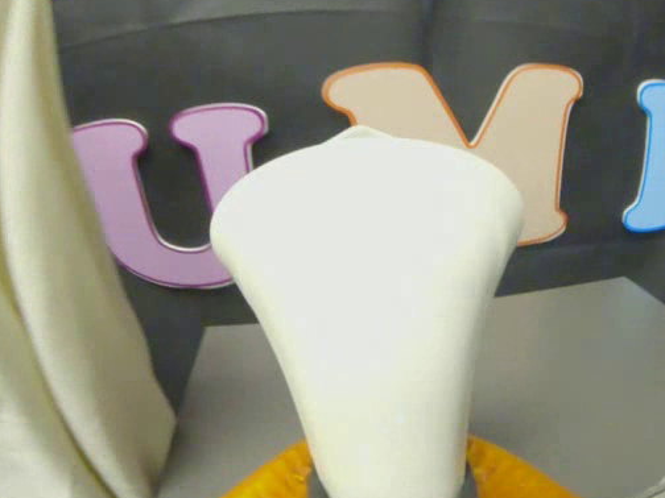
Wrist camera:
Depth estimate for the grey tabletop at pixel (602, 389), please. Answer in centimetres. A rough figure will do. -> 32cm
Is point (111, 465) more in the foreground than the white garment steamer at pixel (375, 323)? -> No
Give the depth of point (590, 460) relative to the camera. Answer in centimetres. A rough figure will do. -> 25cm
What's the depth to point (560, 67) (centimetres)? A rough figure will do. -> 47cm
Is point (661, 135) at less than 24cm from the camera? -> No
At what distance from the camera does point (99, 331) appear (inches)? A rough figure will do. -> 9in
